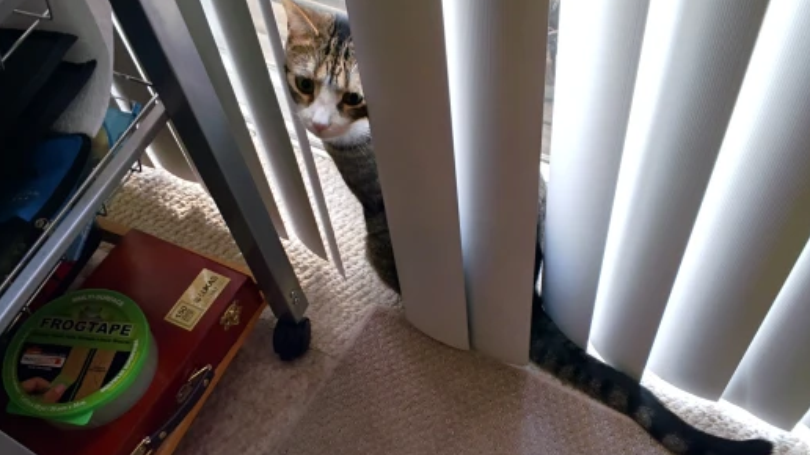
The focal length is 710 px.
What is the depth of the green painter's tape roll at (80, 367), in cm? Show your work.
Opposite edges: (3, 358), (158, 358)
Real size: about 18.5 cm
Size in pixels = 158 - 3 = 155 px
Depth = focal length * real size / size in pixels = 710 * 18.5 / 155 = 84.7 cm
